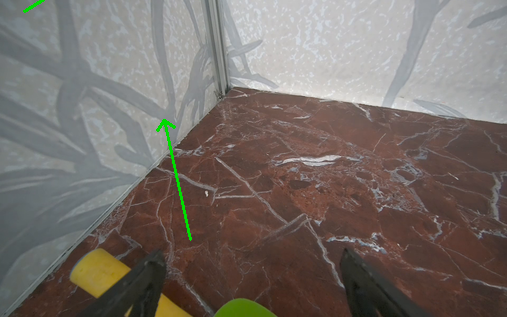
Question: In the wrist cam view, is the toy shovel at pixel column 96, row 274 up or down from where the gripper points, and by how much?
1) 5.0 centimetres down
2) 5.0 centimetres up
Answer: 1) 5.0 centimetres down

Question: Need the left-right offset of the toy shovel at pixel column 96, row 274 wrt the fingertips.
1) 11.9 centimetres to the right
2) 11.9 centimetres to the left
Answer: 2) 11.9 centimetres to the left

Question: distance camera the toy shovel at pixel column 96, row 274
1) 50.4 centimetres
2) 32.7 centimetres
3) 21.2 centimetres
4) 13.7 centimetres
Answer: 4) 13.7 centimetres

